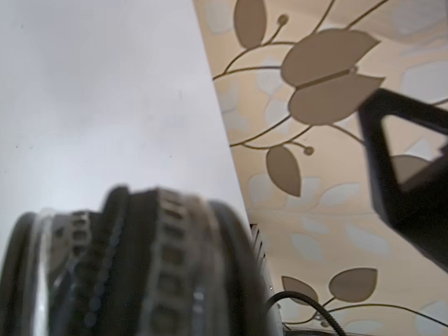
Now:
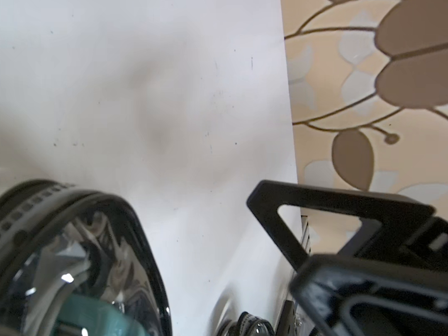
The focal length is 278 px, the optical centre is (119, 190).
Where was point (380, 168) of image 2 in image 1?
[305, 175]
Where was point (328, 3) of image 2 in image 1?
[243, 49]
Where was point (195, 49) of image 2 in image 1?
[125, 85]
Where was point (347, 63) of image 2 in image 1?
[265, 93]
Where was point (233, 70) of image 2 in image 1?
[162, 100]
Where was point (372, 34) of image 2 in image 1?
[278, 71]
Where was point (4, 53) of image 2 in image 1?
out of view
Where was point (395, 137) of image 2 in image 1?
[311, 149]
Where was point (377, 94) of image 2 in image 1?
[291, 116]
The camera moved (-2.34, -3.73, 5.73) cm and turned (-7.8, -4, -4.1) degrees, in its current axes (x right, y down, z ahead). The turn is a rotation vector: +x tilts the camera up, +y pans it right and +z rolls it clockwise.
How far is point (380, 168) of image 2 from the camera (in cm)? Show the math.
In image 1: (305, 175)
Lens distortion: small
With the camera's turn undone = (305, 175) rotated by (7.8, 4, 4.1) degrees = (339, 150)
Shift in x = 339 − 380 = -41 px
Pixels from centre = 339 − 119 = 220 px
Depth = (focal length × move right − pixels from centre × move ahead) ÷ shift = (278 × (-2.34) − 220 × 5.73) ÷ (-41) = (-650.52 − 1260.6) ÷ (-41) = -1911.12 ÷ (-41) = 46.6 cm
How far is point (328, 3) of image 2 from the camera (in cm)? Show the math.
In image 1: (243, 49)
Lens distortion: small, but non-square pixels can throw off triangulation
Depth ≈ 42.4 cm
